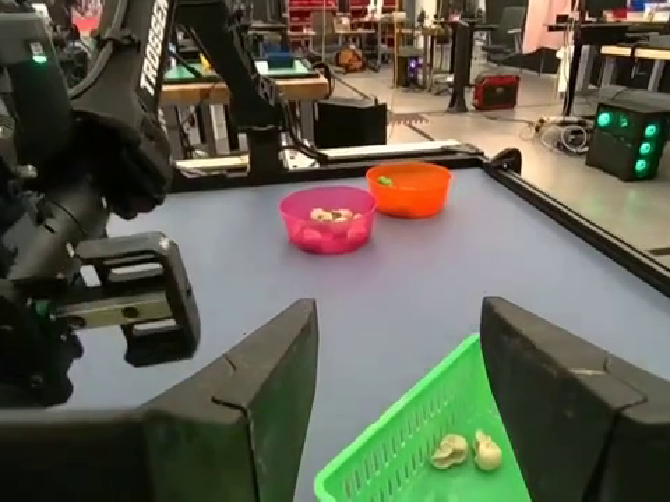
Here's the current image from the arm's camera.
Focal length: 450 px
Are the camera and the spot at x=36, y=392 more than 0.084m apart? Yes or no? Yes
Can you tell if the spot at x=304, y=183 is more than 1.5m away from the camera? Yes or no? No
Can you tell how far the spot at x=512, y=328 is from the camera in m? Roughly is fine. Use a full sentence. The spot at x=512, y=328 sits 0.09m from the camera.
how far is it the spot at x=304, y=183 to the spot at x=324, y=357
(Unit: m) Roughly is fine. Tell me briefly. Straight-line distance, the spot at x=304, y=183 to the spot at x=324, y=357: 0.46m.
